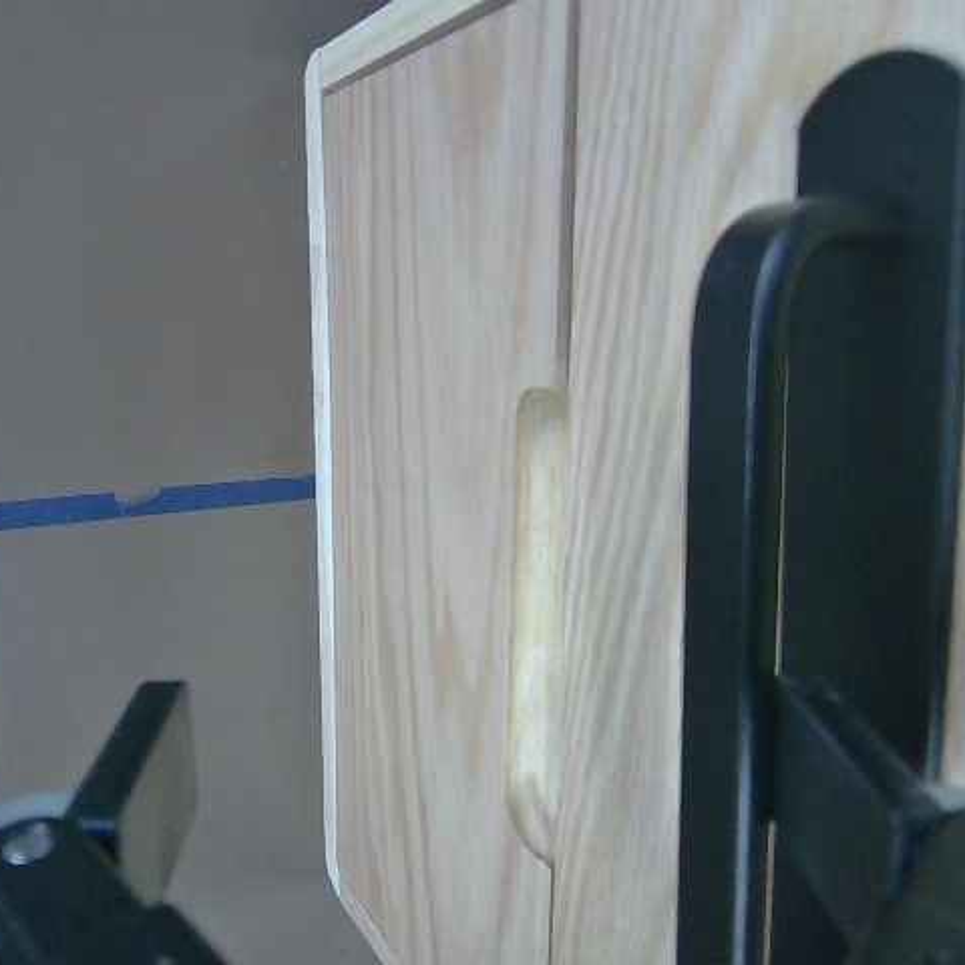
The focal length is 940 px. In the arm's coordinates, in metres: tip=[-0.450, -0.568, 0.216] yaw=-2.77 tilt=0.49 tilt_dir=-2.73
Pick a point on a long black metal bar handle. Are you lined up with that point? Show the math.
Long black metal bar handle: at (734, 606)
Where the gripper would land: (181, 496)
Offset right in the picture ≈ 0.022 m
Offset up in the picture ≈ 0.025 m, ignoring height (the point only appears below the landing spot because of the viewpoint)
Picture right, in the arm's axes = (cos(yaw), sin(yaw)) = (cos(-2.77), sin(-2.77)) = (-0.932, -0.363)
Picture up, in the arm's axes = (-sin(yaw), cos(yaw)) = (0.363, -0.932)
Move = offset right × picture right + offset up × picture up = 0.022 × (-0.932, -0.363) + 0.025 × (0.363, -0.932) = (-0.011, -0.031) m
Goal = tip + move = (-0.450, -0.568) + (-0.011, -0.031) = (-0.461, -0.599) m
Distance to move = √((-0.011)² + (-0.031)²) = 0.033 m
Lined up (within 0.02 m)? 0.033 ≥ 0.02, so no
